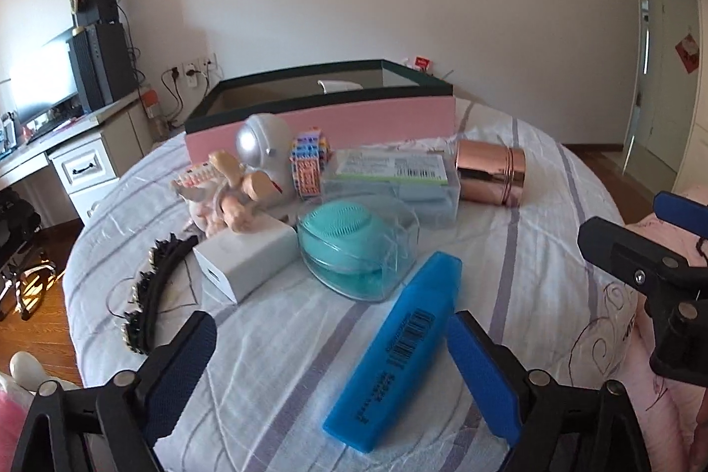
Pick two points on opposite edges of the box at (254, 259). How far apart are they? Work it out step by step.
True span ≈ 3.3 cm
Opposite edges: (233, 232), (269, 278)
Apparent span = √((269 - 233)² + (278 - 232)²) = 58 px
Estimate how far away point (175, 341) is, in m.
0.083
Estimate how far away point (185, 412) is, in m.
0.104
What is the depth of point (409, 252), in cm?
16.5
